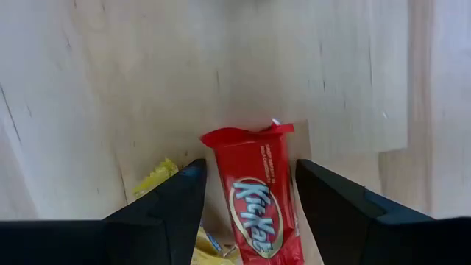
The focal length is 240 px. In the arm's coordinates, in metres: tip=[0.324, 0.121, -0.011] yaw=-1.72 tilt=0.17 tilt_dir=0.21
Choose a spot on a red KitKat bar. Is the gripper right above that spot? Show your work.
Red KitKat bar: at (253, 193)
Where the gripper would land: (258, 174)
Error right in the picture ≈ -0.003 m
Error up in the picture ≈ -0.002 m
Picture right, in the arm's axes = (cos(yaw), sin(yaw)) = (cos(-1.72), sin(-1.72)) = (-0.149, -0.989)
Picture up, in the arm's axes = (-sin(yaw), cos(yaw)) = (0.989, -0.149)
Move = error right * picture right + error up * picture up = -0.003 * (-0.149, -0.989) + (-0.002) * (0.989, -0.149) = (-0.002, 0.003) m
Target = tip + move = (0.324, 0.121) + (-0.002, 0.003) = (0.322, 0.124) m
Distance to move = sqrt((-0.002)^2 + 0.003^2) = 0.004 m
Lined up (within 0.02 m)? 0.004 < 0.02, so yes
